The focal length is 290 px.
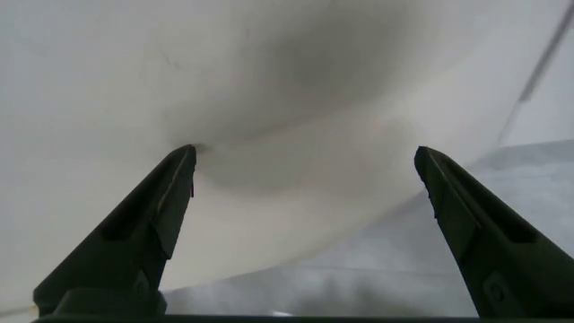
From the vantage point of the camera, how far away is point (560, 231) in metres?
0.49

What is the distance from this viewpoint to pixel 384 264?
2.022 feet

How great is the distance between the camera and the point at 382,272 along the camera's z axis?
2.017 feet

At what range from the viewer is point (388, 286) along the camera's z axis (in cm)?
60.5

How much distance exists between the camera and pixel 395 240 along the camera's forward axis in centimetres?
61.1

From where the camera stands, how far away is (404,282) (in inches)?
23.33
